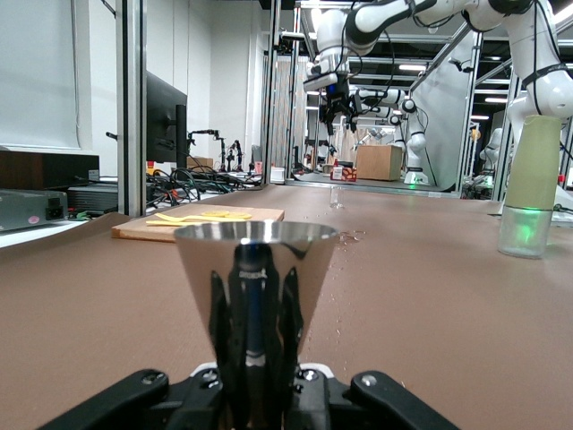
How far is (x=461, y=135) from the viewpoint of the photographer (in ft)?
7.60

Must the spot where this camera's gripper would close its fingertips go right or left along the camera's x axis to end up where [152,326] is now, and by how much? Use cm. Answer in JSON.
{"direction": "left", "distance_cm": 9.9}

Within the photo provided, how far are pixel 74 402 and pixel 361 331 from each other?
20.4 cm

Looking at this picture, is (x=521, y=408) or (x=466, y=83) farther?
(x=466, y=83)

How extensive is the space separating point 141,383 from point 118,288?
0.26 metres

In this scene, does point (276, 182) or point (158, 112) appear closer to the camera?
point (158, 112)

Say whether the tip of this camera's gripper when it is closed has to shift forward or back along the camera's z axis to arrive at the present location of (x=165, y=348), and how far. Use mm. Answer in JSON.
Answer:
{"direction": "forward", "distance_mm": 82}

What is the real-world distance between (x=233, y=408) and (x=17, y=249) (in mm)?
496

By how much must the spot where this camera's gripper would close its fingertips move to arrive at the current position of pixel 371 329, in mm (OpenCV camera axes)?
(80, 31, 130)

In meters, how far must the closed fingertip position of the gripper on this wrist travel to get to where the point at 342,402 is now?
0.06

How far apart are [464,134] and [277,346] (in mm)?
2525

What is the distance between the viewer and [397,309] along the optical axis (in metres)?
0.34

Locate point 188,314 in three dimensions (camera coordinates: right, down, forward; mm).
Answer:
(-88, 83, 300)

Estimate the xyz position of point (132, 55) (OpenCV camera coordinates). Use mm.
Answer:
(-282, -293, 616)

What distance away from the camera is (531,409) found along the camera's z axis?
0.672 ft

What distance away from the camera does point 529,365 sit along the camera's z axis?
25.2cm

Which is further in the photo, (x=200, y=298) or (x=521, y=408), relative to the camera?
(x=521, y=408)

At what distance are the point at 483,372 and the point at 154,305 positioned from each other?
268mm

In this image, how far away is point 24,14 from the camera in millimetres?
2431

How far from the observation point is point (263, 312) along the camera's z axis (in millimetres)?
88

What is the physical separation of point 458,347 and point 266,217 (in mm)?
499

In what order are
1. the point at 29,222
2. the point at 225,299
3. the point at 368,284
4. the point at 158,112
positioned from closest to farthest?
the point at 225,299, the point at 368,284, the point at 29,222, the point at 158,112

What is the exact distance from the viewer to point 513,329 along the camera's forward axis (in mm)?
309

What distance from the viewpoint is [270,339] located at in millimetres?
91

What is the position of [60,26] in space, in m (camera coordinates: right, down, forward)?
(-1.805, -1.515, 2.712)

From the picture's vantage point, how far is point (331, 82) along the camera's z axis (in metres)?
1.08

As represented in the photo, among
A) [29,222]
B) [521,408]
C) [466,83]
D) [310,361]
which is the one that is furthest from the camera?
[466,83]
